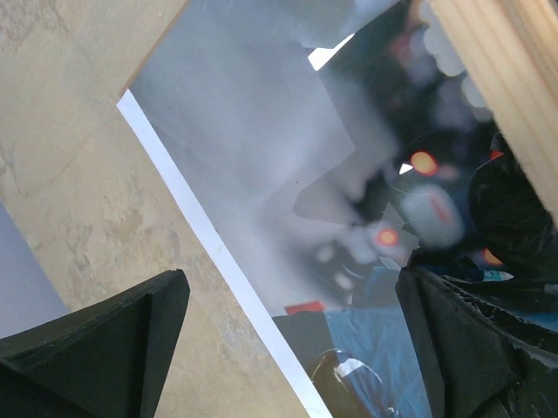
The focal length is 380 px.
<question>Which is farther from the spot the photo was taken from, the point at <145, 71> or the point at <406, 259>?</question>
<answer>point at <145, 71></answer>
<question>I'm trying to tell which is farther from the camera, the point at <137, 253> or the point at <540, 164>.</question>
<answer>point at <137, 253></answer>
<question>What's the distance to the point at <11, 103> from the camera position? Measure in centimeters. Leave out the unit.</question>
<answer>29.9</answer>
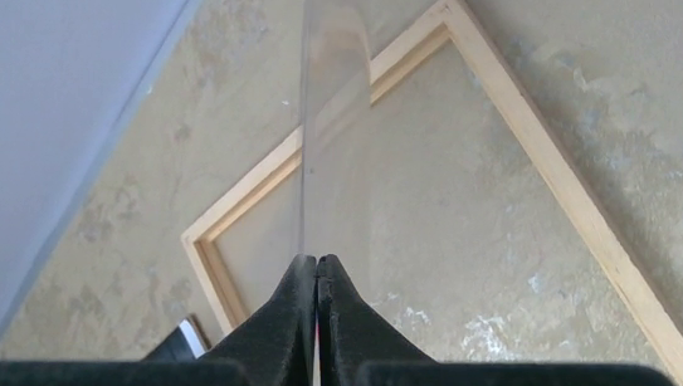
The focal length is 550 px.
<question>Which is farther from the spot the photo was taken from, the point at <299, 24> or the point at <281, 323>?</question>
<answer>point at <299, 24></answer>
<question>I'm trying to tell which is farther from the camera, the point at <194, 186> or the point at <511, 249>.</question>
<answer>point at <194, 186></answer>
<question>What's the distance to the point at <39, 143> from the camera position? Measure in centimeters. Leave out the unit.</question>
<answer>58.2</answer>
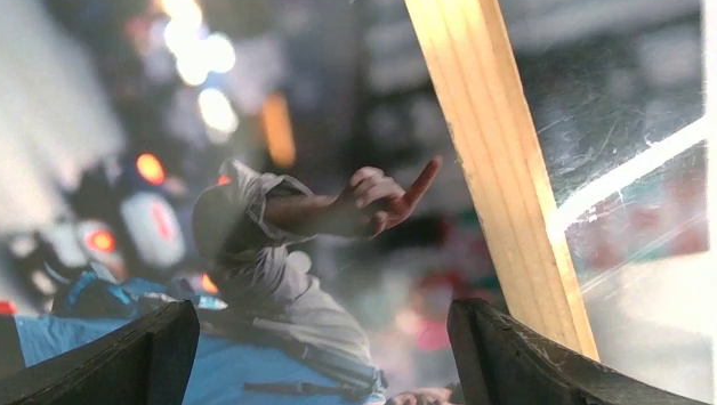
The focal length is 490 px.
<question>What's the distance to the point at <151, 357> from the camera position? Measure in centimeters. Leave out the unit.</question>
<answer>11.2</answer>
